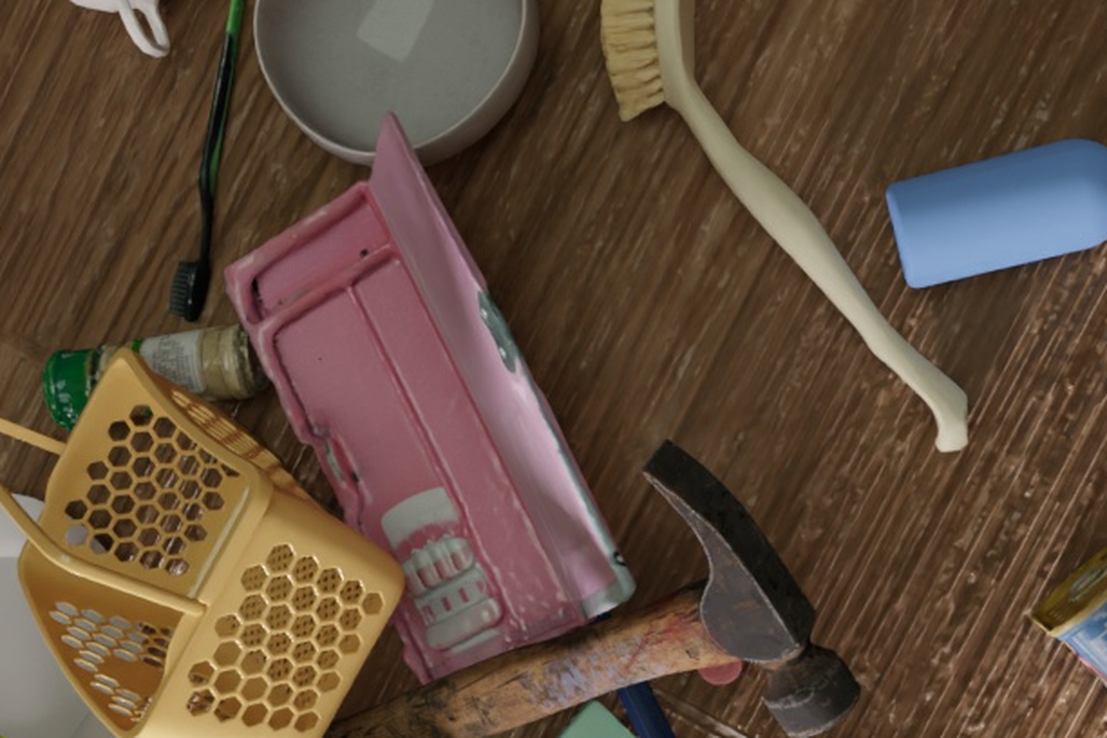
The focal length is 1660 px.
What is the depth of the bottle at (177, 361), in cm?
82.8
